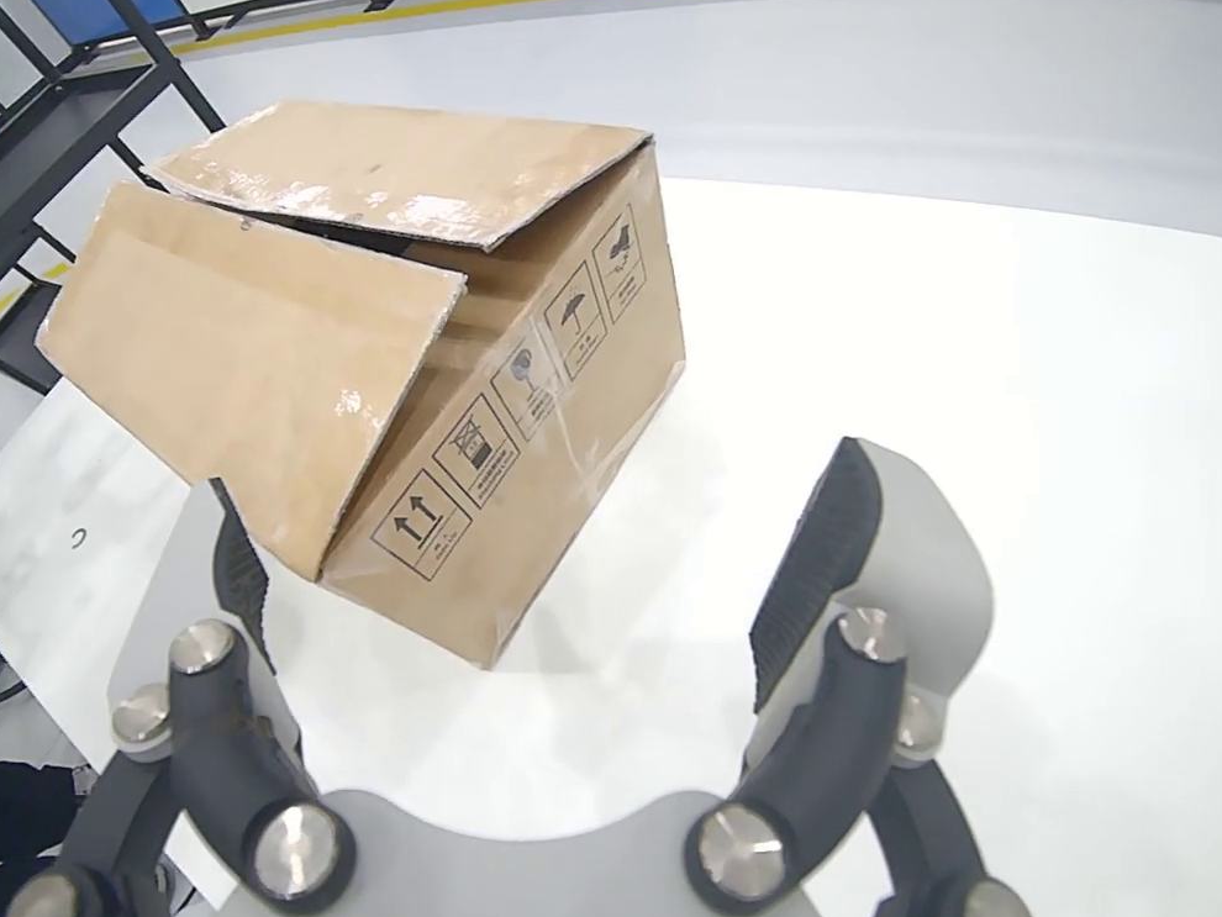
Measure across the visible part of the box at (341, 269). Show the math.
Real size ≈ 35.5 cm
Edges: (167, 158), (625, 452)
Apparent size = √((625 − 167)² + (452 − 158)²) = 544 px
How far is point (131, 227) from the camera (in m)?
0.333
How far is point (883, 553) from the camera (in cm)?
7.7
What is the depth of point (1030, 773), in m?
0.238
